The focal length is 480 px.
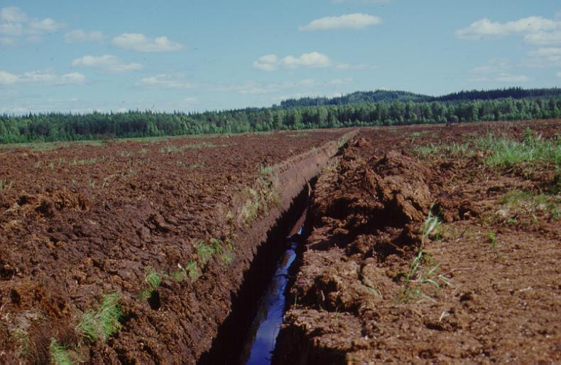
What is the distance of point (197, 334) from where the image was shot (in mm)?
5980

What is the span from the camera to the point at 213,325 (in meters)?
6.39

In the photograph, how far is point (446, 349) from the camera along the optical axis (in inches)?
132

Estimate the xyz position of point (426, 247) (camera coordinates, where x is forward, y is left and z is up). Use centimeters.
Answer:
(586, -179, -80)

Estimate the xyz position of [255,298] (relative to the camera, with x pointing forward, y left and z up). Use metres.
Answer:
(8.79, 0.46, -2.13)

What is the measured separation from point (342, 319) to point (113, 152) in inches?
813

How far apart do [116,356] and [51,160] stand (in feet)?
51.4

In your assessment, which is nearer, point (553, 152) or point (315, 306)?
point (315, 306)

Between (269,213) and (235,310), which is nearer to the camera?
(235,310)

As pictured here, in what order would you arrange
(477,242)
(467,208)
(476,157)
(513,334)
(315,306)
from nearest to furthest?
1. (513,334)
2. (315,306)
3. (477,242)
4. (467,208)
5. (476,157)

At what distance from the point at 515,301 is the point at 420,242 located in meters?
1.91

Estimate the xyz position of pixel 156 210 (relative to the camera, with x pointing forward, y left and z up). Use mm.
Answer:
(8352, 2165, -484)

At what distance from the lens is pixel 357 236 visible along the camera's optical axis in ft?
22.3

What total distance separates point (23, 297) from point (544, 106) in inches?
3284

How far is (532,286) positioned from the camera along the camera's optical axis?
428cm

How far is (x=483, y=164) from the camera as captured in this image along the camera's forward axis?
1056 centimetres

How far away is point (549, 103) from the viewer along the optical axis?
7319cm

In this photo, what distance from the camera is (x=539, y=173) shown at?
8.54 m

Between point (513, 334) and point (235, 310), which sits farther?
point (235, 310)

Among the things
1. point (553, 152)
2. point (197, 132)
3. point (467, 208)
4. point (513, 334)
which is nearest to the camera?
point (513, 334)

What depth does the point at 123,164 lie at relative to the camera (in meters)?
16.5

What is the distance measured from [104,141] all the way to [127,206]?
3158 centimetres

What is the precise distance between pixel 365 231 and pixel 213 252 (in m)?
2.50
